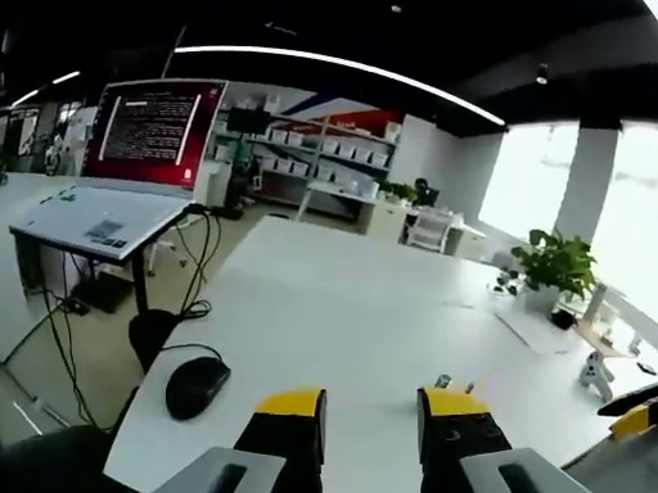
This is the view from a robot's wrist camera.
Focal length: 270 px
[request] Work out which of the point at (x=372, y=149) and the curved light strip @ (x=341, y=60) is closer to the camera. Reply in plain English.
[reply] The curved light strip @ (x=341, y=60) is nearer the lens.
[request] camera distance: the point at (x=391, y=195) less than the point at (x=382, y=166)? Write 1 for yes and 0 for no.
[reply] 1
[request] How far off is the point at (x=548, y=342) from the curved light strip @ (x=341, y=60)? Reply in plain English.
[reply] Somewhere around 4.79 meters.
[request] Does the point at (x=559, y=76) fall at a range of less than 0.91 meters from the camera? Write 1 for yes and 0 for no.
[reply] 0
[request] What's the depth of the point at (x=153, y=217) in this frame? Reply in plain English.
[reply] The camera is 0.37 meters from the point at (x=153, y=217).
